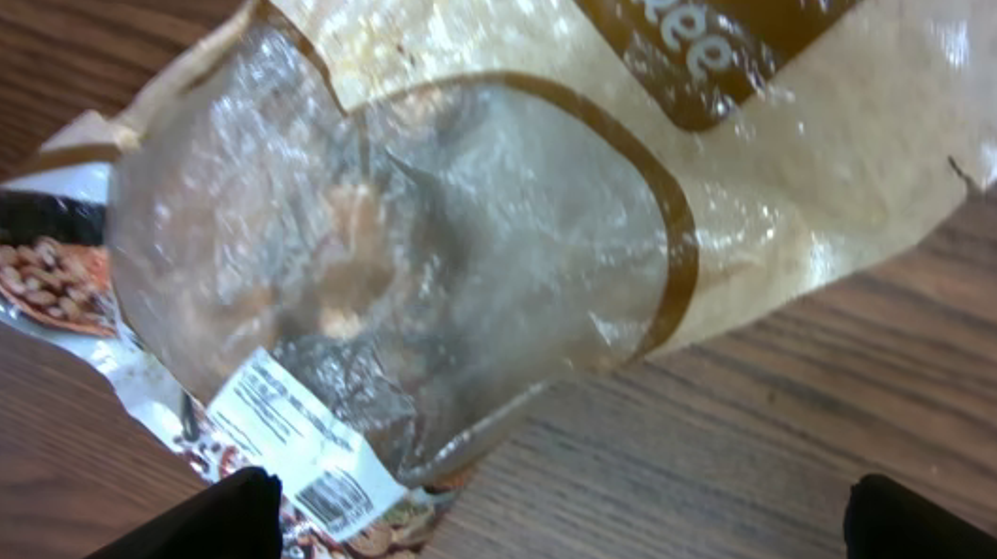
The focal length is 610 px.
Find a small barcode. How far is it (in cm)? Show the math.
Location: (334, 499)
Opposite edges: (317, 479), (354, 522)
Size in pixels = sqrt((354 - 317)**2 + (522 - 479)**2) = 57 px
Actual size ~ 1.4 cm
Depth = focal length * actual size / size in pixels = 610 * 1.4 / 57 = 15.0 cm
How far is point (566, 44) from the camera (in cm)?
11.8
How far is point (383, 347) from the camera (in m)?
0.139
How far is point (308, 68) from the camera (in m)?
0.125
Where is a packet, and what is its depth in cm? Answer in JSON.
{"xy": [506, 159], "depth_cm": 12.4}
